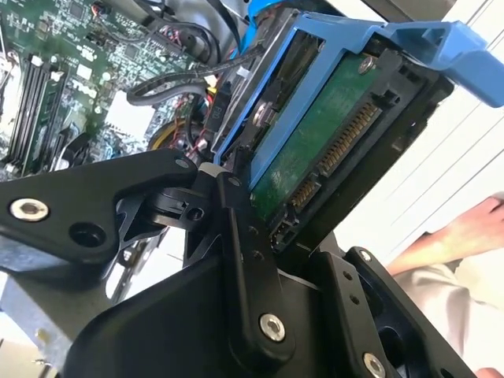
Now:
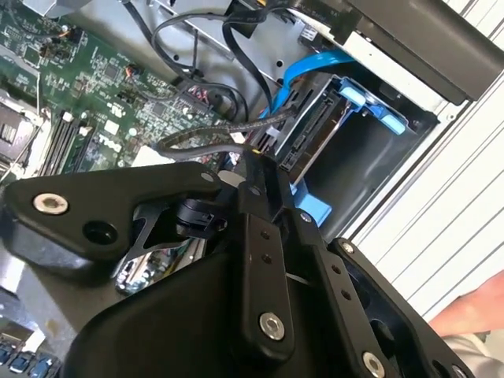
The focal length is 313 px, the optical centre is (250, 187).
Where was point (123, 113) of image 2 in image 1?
[94, 57]
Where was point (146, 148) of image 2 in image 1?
[121, 93]
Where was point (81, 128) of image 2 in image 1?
[52, 73]
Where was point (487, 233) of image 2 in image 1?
[454, 172]
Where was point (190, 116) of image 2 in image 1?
[163, 59]
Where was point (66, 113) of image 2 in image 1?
[34, 57]
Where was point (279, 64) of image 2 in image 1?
[247, 0]
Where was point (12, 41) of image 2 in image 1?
out of view
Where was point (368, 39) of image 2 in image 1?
out of view
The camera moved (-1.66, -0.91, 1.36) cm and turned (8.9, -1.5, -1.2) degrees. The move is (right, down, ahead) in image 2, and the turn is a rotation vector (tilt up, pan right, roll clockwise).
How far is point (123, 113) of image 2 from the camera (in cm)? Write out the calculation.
In image 1: (94, 57)
Lens distortion: small
Without the rotation = (94, 57) rotated by (-8.9, 1.5, 1.2) degrees = (114, 109)
Parallax in x = 114 - 123 = -9 px, too small to triangulate
Depth by eye ~ 33.7 cm
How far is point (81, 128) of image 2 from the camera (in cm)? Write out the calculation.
In image 1: (52, 73)
Lens distortion: small
Without the rotation = (52, 73) rotated by (-8.9, 1.5, 1.2) degrees = (73, 123)
Parallax in x = 73 - 81 = -8 px, too small to triangulate
Depth by eye ~ 32.7 cm
